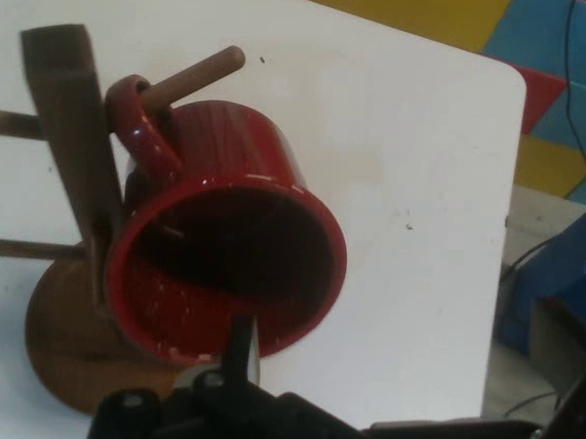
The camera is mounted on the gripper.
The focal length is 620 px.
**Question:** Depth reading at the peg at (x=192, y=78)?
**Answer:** About 24.5 cm.

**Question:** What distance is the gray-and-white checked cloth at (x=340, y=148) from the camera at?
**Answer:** This photo doesn't show any gray-and-white checked cloth.

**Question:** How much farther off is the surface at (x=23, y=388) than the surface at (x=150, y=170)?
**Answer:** About 21.2 cm.

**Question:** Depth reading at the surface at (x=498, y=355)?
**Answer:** About 112.1 cm.

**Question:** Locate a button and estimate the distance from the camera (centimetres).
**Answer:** This photo doesn't show any button.

